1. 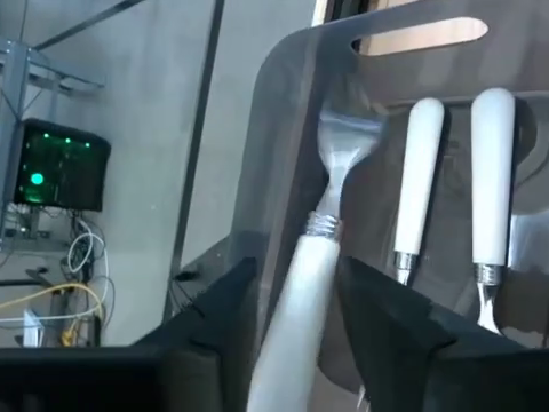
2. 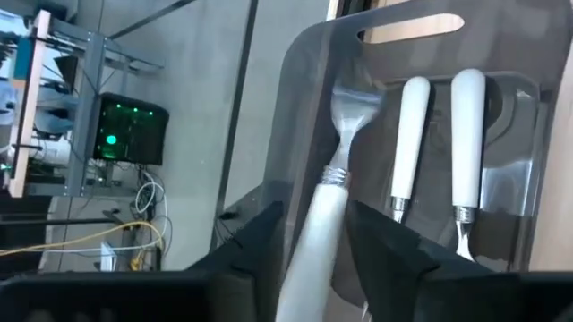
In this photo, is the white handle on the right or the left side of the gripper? right
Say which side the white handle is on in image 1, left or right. right
